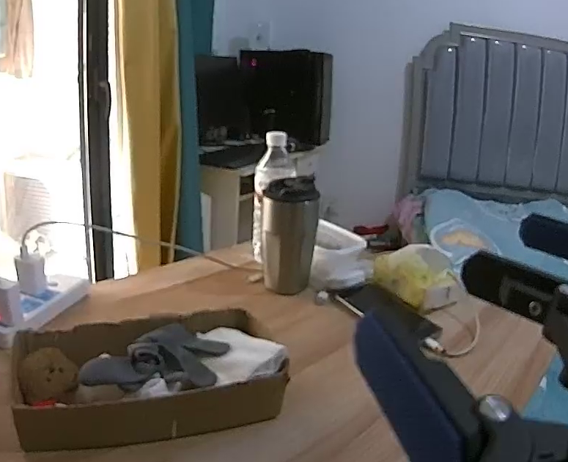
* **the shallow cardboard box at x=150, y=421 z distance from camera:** 37cm
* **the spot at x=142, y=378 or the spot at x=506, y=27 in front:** The spot at x=142, y=378
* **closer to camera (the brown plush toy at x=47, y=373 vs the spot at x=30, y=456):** The spot at x=30, y=456
